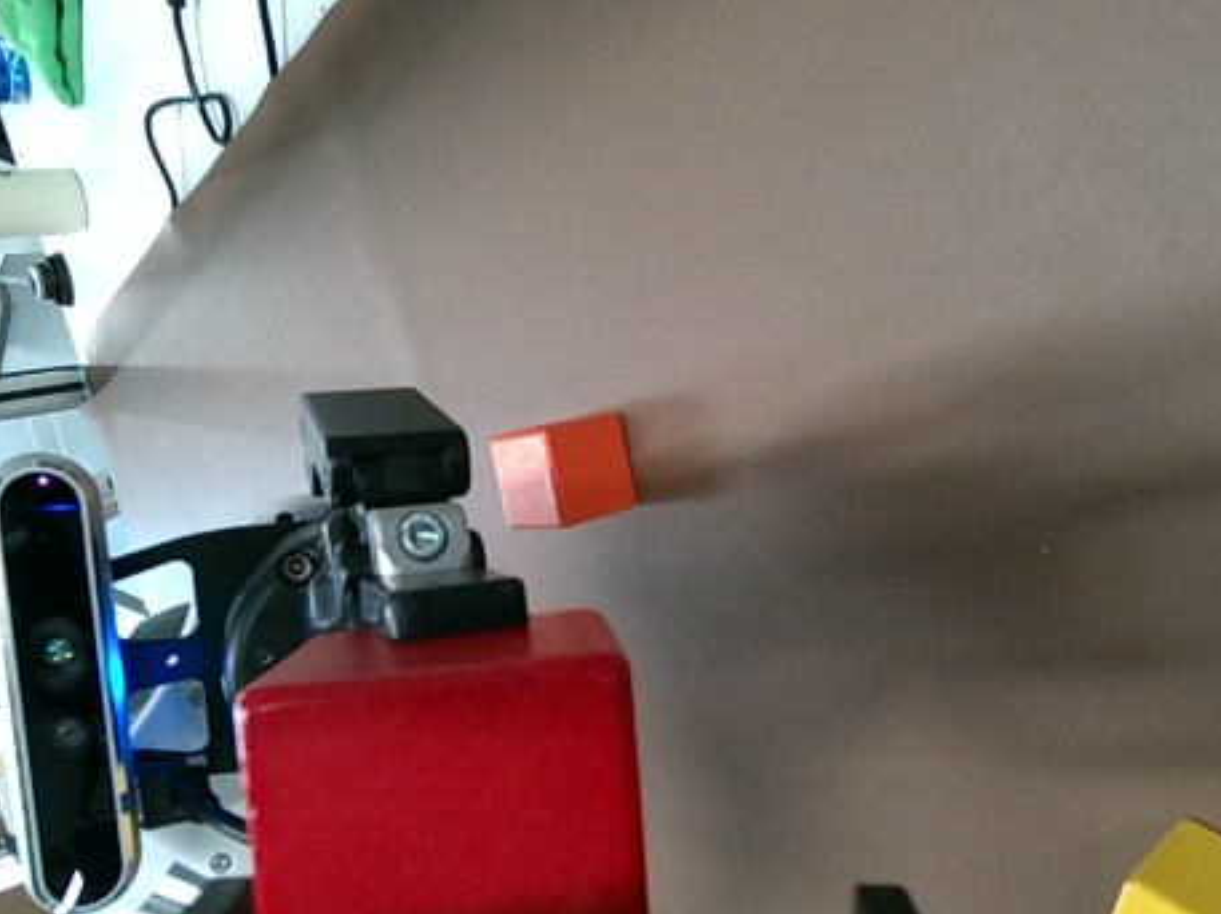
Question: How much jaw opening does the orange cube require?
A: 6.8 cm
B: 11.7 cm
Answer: A

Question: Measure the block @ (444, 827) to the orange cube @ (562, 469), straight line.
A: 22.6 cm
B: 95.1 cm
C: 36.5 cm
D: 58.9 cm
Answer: C

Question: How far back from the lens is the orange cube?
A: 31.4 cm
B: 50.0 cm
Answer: B

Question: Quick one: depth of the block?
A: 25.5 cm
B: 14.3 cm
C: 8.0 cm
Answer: B

